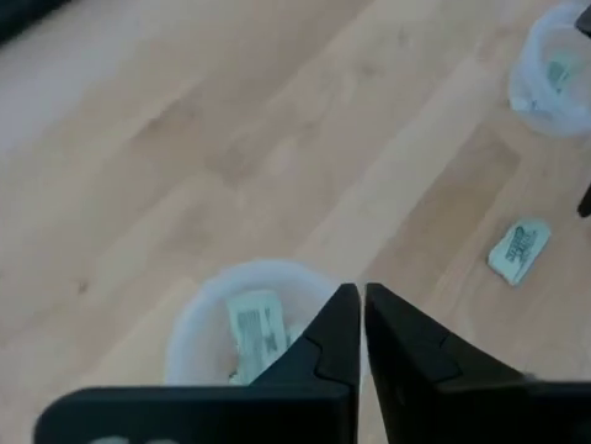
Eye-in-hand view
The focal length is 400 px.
Query: How much distance separates the camera from the point at (x=318, y=86)? Round it.
Result: 0.33 m.
Query: How much distance separates the camera from the point at (x=73, y=88)? Round it.
Result: 0.30 m.
Query: How much distance separates the camera from the point at (x=132, y=186)? Round it.
Result: 0.28 m.
Query: How much distance separates the camera from the point at (x=227, y=376)? Round it.
Result: 0.25 m.
Query: How much distance separates the camera from the point at (x=404, y=56)? Round it.
Result: 0.35 m.
Query: How much distance separates the camera from the point at (x=224, y=332)? Round it.
Result: 0.25 m.
Query: From where this photo was taken, how far away is the point at (x=398, y=344)? Round it.
Result: 0.07 m.
